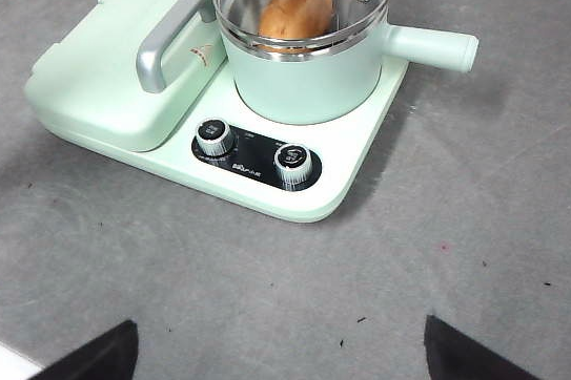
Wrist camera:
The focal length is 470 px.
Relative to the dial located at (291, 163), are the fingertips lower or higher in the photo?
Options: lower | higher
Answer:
lower
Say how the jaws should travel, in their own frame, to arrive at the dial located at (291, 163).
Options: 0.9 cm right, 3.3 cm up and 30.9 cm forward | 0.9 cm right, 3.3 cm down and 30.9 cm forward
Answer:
0.9 cm right, 3.3 cm down and 30.9 cm forward
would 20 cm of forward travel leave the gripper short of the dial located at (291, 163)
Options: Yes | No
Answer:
Yes
